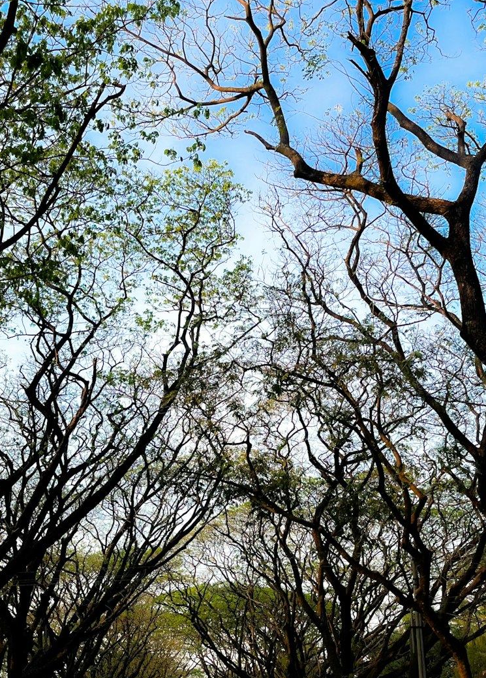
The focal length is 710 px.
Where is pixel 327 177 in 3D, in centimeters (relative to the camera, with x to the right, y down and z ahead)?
(95, -181, 813)

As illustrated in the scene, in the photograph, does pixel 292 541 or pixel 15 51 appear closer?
pixel 15 51

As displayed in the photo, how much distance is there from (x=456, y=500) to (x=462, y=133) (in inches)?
370

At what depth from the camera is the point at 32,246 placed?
1175 centimetres

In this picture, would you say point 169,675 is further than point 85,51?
Yes

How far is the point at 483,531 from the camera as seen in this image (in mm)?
15153

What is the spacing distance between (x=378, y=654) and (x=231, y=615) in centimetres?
1330

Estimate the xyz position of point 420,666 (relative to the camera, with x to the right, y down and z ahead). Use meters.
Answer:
(3.96, 7.30, 15.70)

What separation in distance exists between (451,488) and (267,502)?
3.99 m

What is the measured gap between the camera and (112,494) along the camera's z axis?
68.7ft

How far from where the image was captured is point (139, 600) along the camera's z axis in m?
37.2

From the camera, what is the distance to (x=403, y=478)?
45.3ft

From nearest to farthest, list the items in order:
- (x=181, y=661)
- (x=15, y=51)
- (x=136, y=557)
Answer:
(x=15, y=51)
(x=136, y=557)
(x=181, y=661)

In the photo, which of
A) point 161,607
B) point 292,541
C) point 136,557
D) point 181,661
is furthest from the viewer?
point 181,661

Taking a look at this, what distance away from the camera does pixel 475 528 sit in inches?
684

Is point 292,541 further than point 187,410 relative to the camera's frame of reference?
Yes

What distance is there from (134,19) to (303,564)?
20.1m

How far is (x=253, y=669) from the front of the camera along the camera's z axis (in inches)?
1392

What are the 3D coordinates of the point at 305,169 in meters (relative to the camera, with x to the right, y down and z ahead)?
(0.70, -1.91, 8.17)

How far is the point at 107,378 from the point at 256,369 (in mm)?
3490

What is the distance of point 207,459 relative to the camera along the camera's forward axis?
696 inches

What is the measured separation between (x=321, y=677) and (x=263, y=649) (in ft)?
19.7

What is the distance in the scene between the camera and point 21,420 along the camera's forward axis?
681 inches
